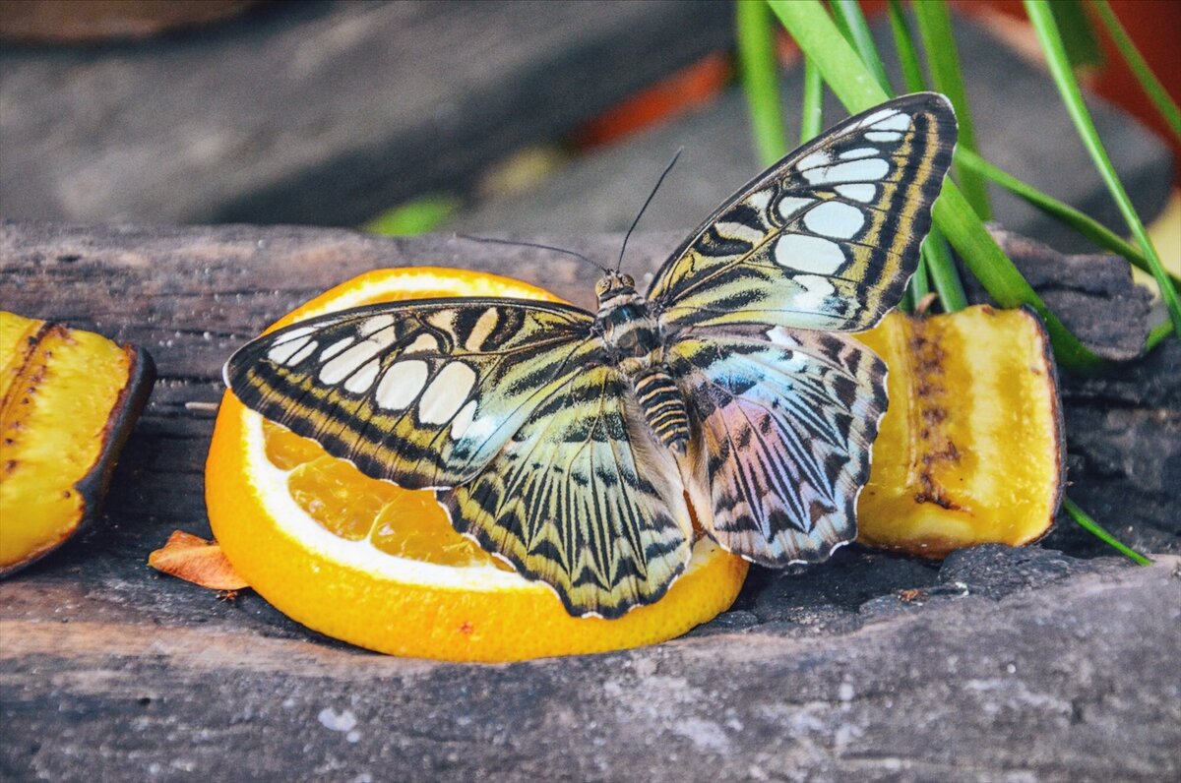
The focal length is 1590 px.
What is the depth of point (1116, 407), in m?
0.237
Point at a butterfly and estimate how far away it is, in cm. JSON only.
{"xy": [644, 377], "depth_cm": 21.8}
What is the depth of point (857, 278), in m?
0.212
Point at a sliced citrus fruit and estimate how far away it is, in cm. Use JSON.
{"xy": [404, 536], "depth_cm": 21.4}
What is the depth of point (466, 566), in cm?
20.9
